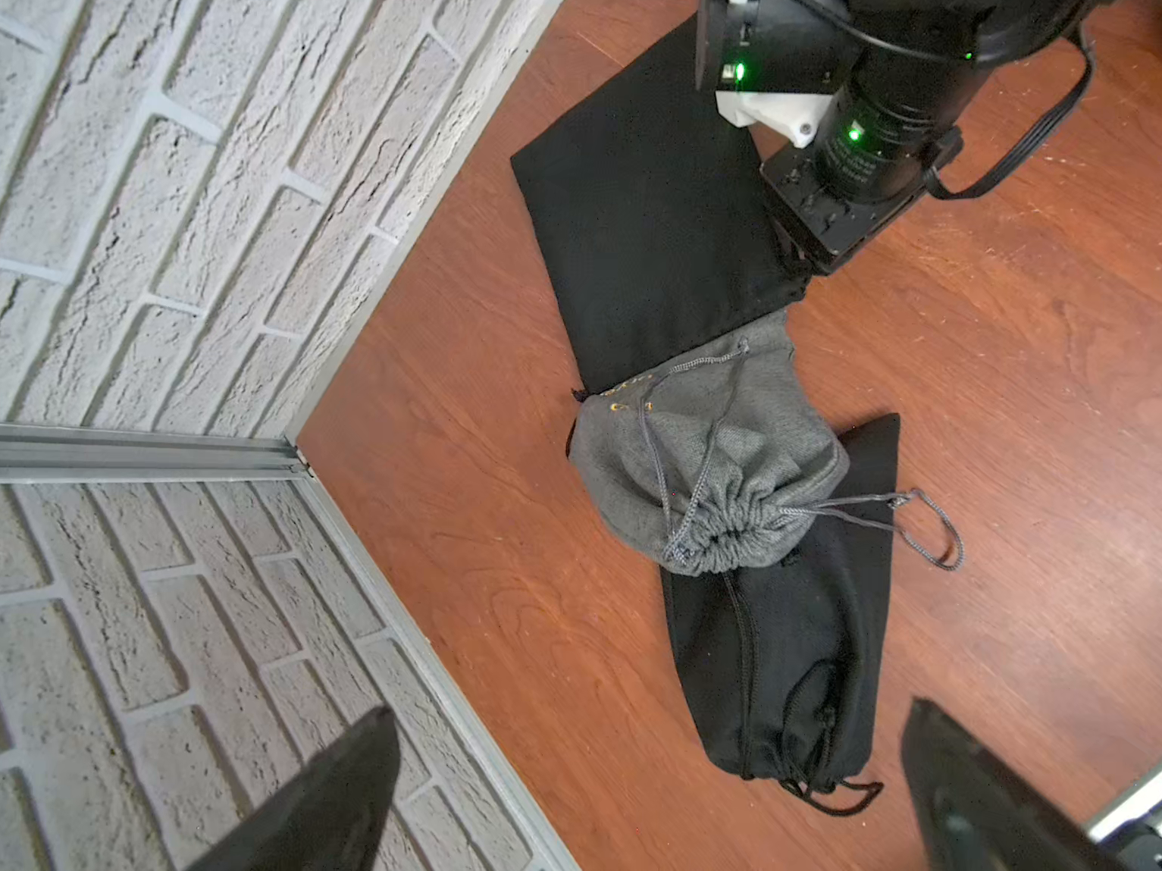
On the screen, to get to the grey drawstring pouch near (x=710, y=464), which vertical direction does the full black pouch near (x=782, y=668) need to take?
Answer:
Up
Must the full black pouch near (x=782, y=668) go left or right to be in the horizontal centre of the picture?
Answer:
Left
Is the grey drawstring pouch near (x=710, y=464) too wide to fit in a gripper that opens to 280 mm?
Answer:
No
